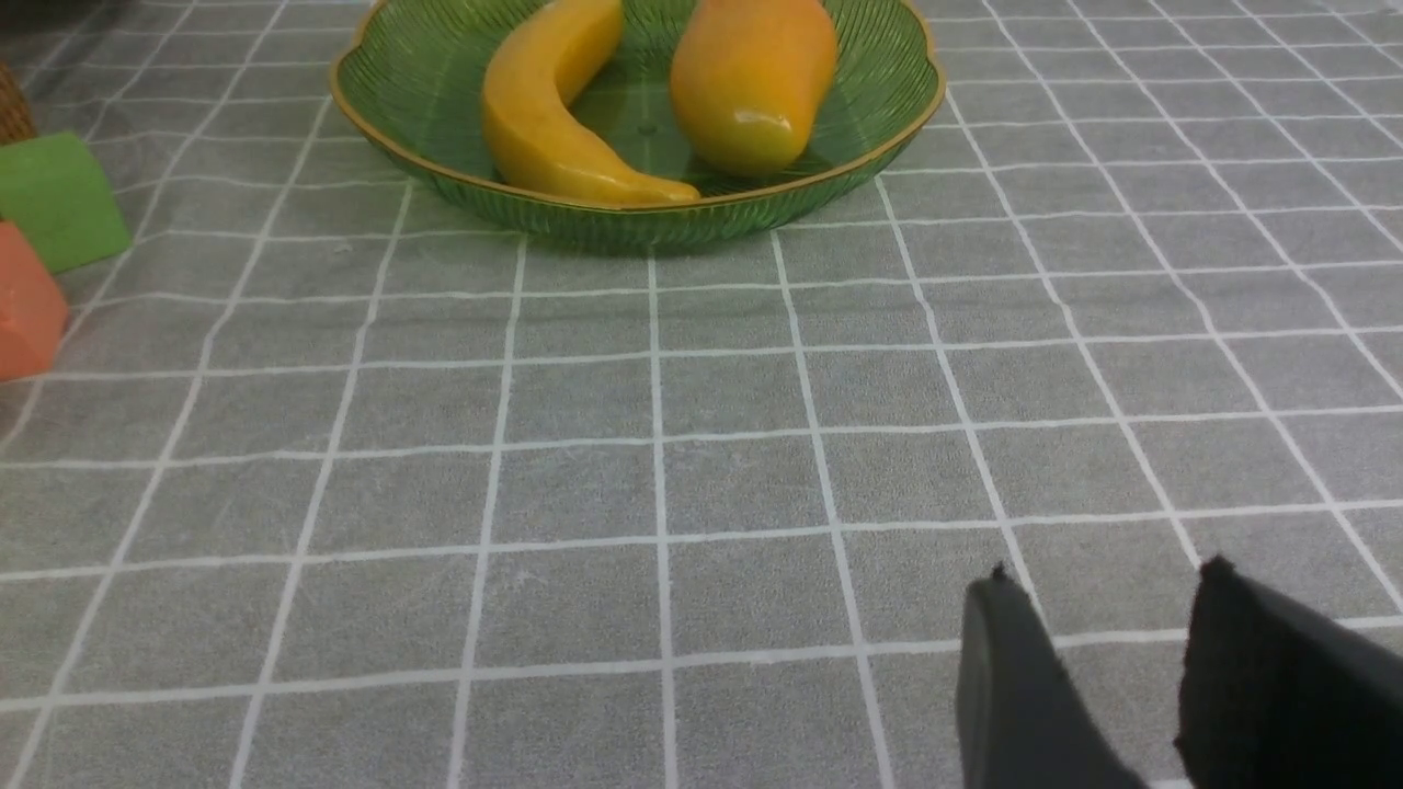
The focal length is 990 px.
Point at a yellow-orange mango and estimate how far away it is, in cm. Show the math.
Location: (757, 47)
Edge pixels: (670, 88), (830, 88)
Size in pixels = 830 - 670 = 160 px
Real size: about 6.4 cm
Depth = focal length * real size / size in pixels = 990 * 6.4 / 160 = 39.6 cm
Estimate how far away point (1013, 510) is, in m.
0.279
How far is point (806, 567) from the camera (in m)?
0.263
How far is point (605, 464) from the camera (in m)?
0.289
